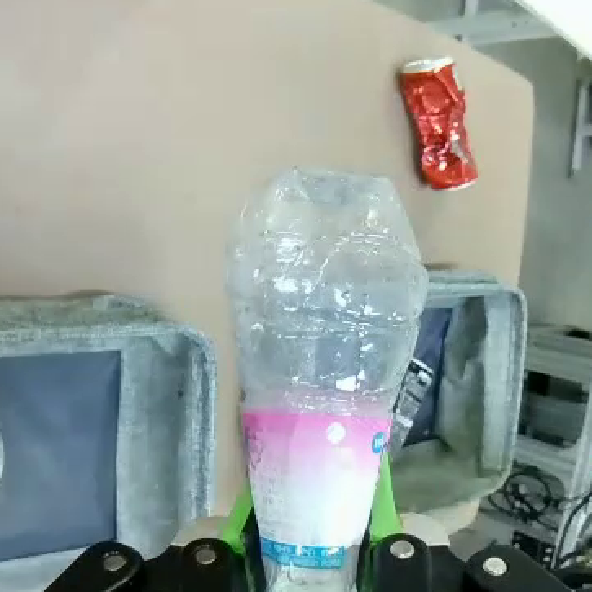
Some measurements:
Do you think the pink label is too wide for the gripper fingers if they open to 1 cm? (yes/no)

Yes.

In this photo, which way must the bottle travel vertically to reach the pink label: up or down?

Down.

